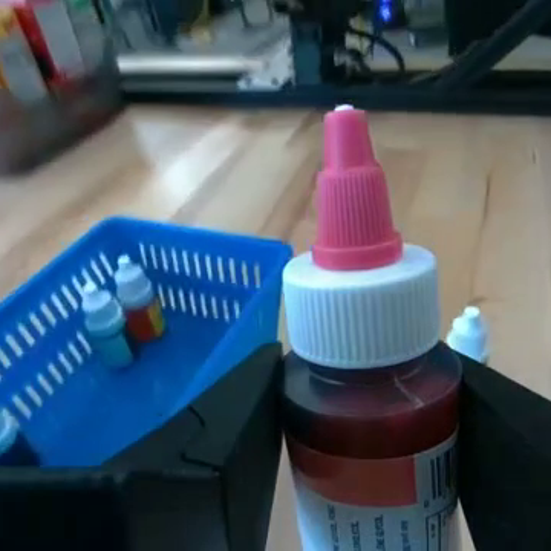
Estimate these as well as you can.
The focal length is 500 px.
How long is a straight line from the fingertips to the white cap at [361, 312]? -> 3.6 centimetres
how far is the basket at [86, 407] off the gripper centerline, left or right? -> 12.1 centimetres left
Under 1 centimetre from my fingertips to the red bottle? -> Nope
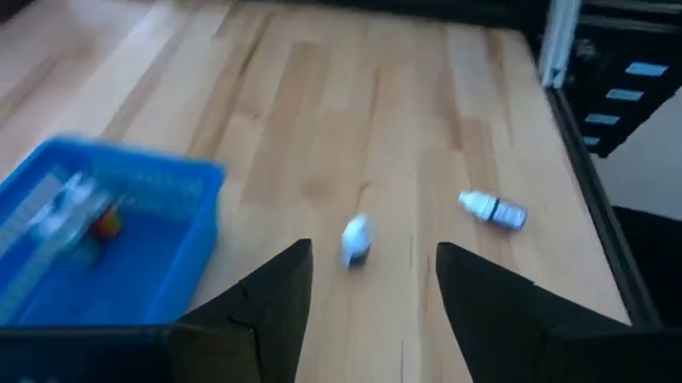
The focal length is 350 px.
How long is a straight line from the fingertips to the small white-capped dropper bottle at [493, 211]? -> 17.4 centimetres
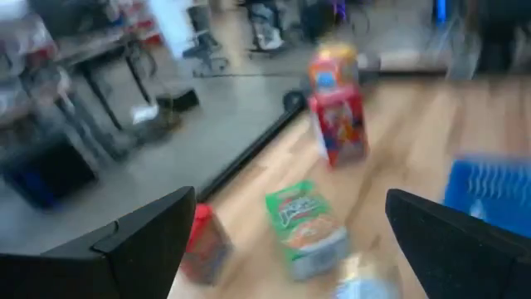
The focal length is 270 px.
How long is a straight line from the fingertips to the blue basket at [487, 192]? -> 36.1 centimetres
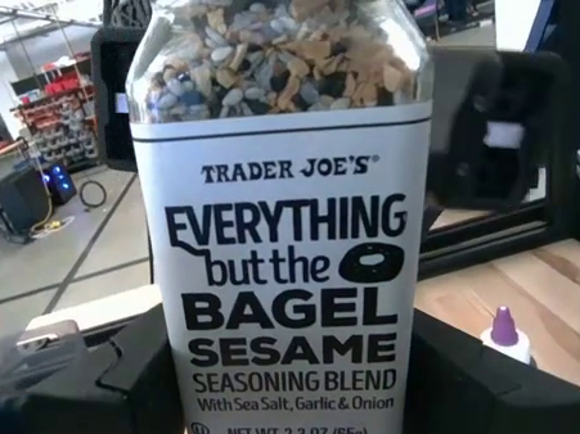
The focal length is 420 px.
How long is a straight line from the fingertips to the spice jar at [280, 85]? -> 6.6 centimetres
